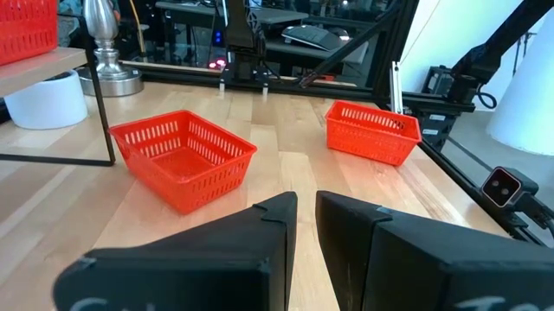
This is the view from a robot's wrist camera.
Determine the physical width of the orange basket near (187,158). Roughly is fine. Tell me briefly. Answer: About 161 mm across.
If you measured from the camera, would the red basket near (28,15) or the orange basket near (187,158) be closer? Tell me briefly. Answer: Closer: the red basket
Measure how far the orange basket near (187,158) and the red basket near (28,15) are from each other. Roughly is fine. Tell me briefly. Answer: I get 225 mm.
